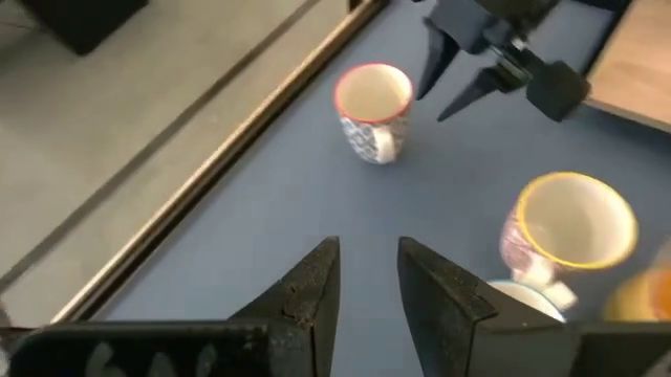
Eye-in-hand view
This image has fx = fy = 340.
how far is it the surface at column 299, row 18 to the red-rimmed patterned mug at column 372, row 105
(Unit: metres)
Estimated: 1.954 metres.
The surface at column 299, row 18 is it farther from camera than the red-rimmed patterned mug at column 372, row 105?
Yes.
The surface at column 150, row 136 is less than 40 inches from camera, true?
No.
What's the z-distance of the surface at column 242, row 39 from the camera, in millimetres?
2059 millimetres or so.
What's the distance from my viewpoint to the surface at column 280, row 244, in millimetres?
About 425 millimetres.
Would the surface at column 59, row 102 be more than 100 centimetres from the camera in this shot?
Yes.
